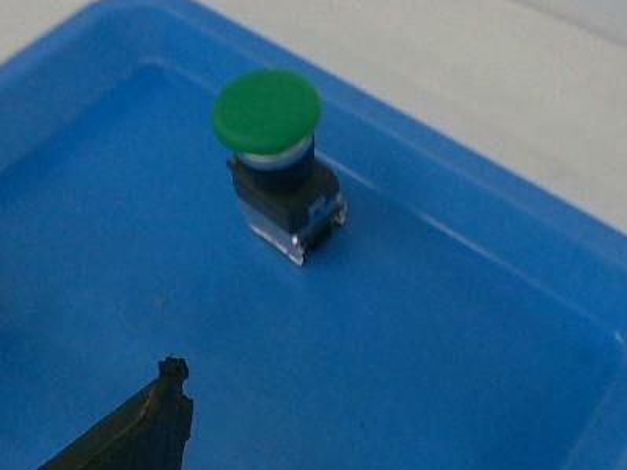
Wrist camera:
* **the spot at pixel x=220, y=63 observed depth:** 32.3cm
* **distant one of the spot at pixel x=615, y=11, the spot at pixel x=588, y=348:** The spot at pixel x=615, y=11
* **the spot at pixel x=616, y=195/the spot at pixel x=227, y=142 farther from lens:** The spot at pixel x=616, y=195
* **the spot at pixel x=322, y=450 depth (from camera):** 22.8cm
* **distance camera to the spot at pixel x=47, y=371:** 26.1cm
